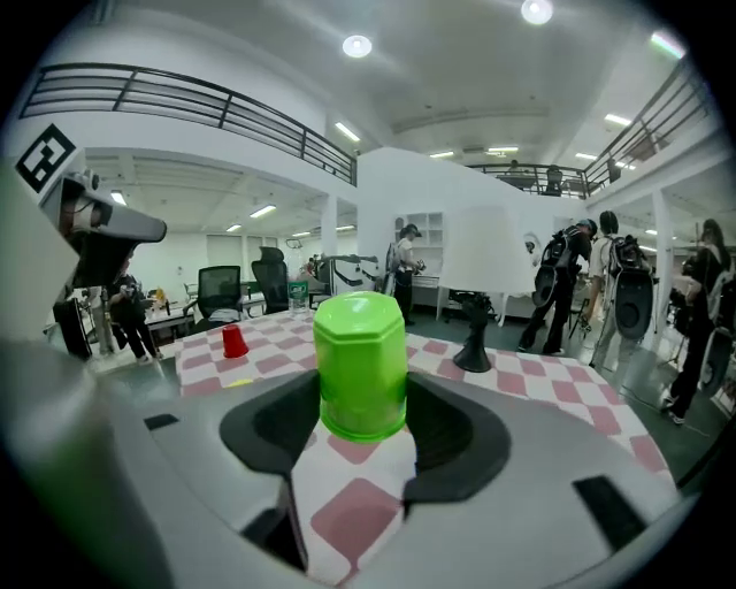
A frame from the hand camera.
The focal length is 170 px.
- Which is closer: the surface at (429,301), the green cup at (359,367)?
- The green cup at (359,367).
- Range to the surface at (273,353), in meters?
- Approx. 0.433 meters.
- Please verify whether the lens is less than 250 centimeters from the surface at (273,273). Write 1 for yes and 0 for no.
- 1
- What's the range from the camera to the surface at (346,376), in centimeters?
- Approx. 7.6 centimeters.
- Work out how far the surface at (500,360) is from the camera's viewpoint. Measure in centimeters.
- Approx. 37.5 centimeters.
